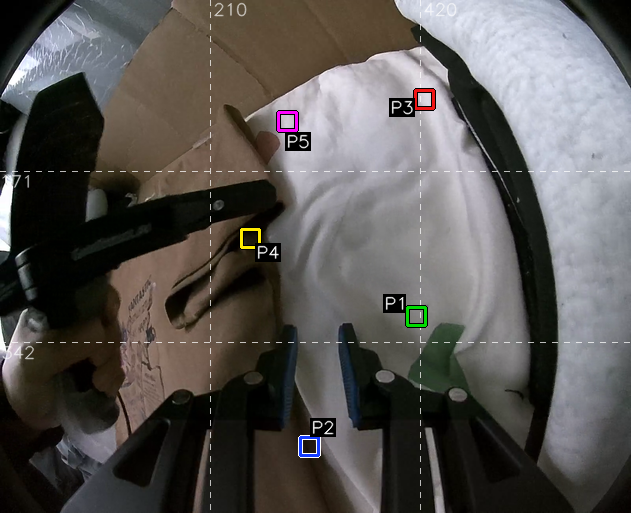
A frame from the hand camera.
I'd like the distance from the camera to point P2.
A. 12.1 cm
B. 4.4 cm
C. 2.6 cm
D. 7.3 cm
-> A. 12.1 cm
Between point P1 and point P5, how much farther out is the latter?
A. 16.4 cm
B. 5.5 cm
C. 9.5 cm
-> C. 9.5 cm
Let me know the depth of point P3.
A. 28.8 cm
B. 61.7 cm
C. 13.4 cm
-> C. 13.4 cm
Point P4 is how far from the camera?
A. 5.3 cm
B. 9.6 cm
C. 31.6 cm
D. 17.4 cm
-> D. 17.4 cm
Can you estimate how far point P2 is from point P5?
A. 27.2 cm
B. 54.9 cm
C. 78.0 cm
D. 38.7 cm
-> A. 27.2 cm
